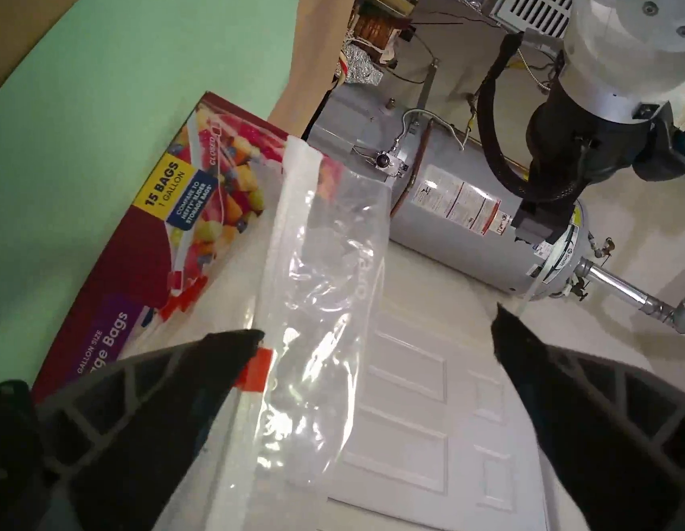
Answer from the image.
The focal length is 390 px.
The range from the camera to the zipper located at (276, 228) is 17.0 cm.
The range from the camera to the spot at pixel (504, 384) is 173.6 cm.
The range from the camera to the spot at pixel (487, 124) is 23.8 cm.
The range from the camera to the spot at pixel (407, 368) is 158.4 cm.
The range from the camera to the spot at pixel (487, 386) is 167.9 cm.
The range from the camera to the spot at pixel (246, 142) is 17.9 cm.
